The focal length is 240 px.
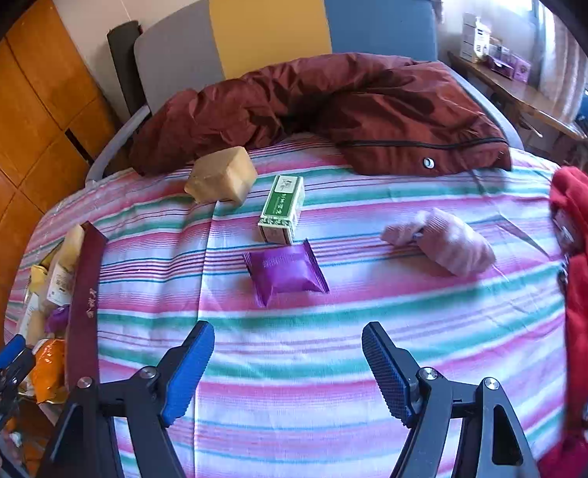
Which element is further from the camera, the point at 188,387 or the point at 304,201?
the point at 304,201

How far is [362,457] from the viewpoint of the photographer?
0.407 ft

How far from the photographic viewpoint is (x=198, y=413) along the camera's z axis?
158 millimetres

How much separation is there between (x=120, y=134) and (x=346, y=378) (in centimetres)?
99.4

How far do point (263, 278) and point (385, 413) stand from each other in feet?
0.510

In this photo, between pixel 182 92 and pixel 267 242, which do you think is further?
pixel 182 92

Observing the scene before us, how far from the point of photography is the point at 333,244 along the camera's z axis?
23.9 centimetres

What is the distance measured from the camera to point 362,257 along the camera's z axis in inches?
8.91

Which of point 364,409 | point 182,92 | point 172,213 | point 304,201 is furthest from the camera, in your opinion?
point 182,92

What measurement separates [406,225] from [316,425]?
186 mm

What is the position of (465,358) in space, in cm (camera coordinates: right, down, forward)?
(15.5, 10.2, 15.4)

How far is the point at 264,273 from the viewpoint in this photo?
20.1 centimetres

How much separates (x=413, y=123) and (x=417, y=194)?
0.323ft

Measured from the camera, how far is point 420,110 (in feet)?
0.818

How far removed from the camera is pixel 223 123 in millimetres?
280

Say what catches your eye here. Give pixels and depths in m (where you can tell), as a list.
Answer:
- rolled pink sock [448, 242]: 0.180 m
- red cloth [581, 259]
- maroon jacket [367, 108]: 0.265 m
- purple packet [287, 271]: 0.198 m
- tan foam block [223, 180]: 0.253 m
- green-and-white box [283, 209]: 0.233 m

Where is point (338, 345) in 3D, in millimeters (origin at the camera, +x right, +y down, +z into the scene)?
(38, 88, 184)

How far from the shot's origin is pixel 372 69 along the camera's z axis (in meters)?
0.255
